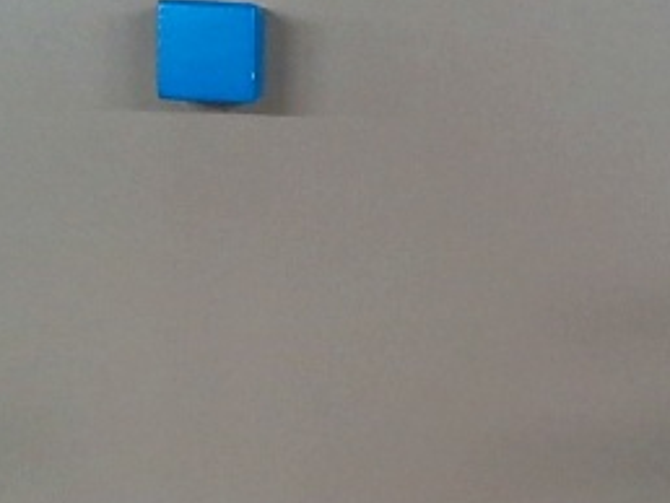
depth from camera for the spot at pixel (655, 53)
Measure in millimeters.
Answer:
About 561 mm from the camera.
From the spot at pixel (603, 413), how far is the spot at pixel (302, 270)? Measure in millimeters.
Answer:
Looks like 203 mm.
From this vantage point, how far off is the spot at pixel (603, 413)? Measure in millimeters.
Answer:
It's about 603 mm away.
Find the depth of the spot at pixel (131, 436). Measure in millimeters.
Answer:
Approximately 616 mm.
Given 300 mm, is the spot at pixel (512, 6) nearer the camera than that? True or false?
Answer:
false
